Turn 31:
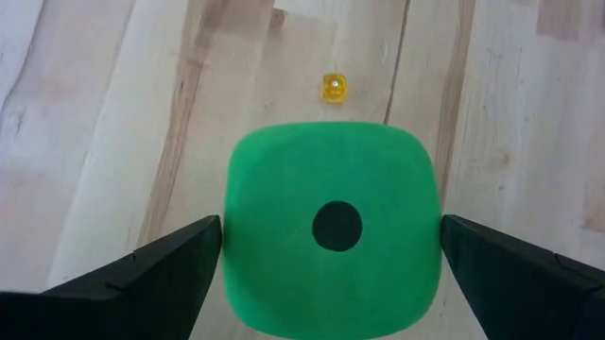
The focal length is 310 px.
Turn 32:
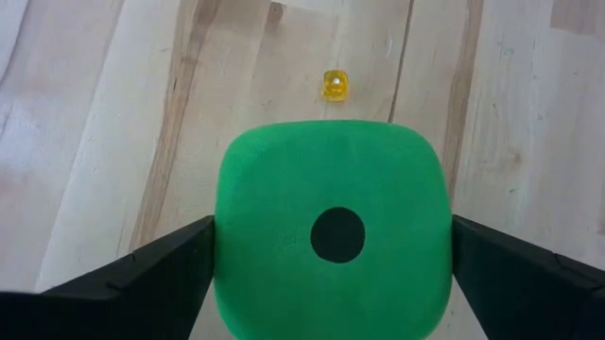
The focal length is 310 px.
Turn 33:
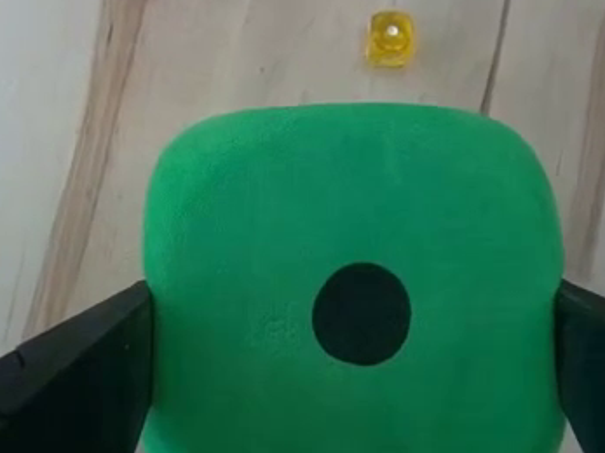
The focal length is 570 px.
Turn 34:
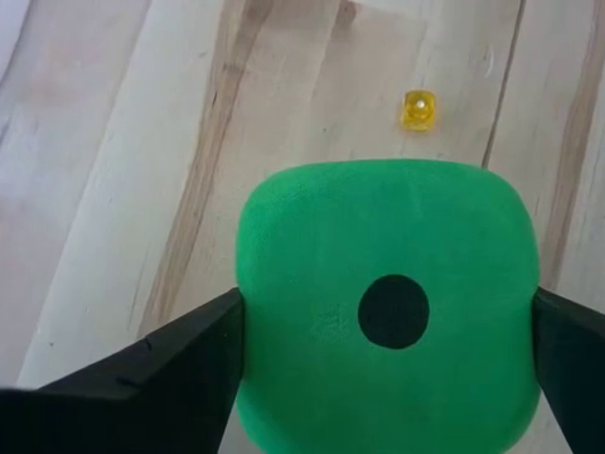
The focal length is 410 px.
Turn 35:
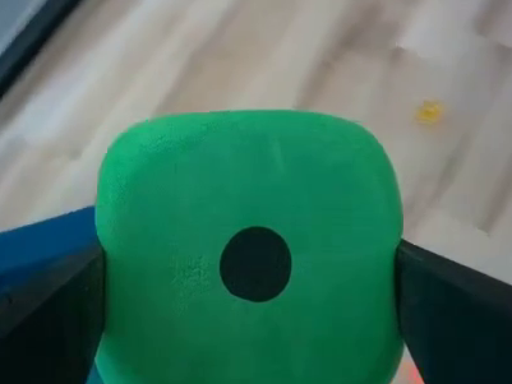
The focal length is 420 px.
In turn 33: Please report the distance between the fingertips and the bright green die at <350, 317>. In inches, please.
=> About 0.5 inches.
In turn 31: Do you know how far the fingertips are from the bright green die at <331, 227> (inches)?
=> About 0.2 inches.
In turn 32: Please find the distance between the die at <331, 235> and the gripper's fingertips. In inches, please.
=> About 0.5 inches.
